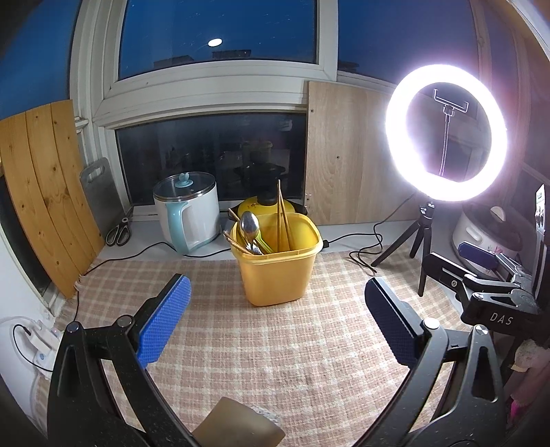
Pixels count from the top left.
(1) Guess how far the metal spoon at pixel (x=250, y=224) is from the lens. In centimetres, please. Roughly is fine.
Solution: About 37 centimetres.
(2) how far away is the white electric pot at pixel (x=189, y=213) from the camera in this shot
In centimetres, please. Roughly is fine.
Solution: I'd estimate 46 centimetres.
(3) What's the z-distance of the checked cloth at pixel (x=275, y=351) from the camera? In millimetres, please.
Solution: Roughly 301 millimetres.
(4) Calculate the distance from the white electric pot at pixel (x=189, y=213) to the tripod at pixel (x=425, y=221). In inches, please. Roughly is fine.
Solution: That's roughly 20 inches.
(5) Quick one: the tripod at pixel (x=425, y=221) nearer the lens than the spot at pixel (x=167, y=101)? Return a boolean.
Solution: True
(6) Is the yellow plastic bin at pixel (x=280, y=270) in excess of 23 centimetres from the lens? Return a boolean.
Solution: True
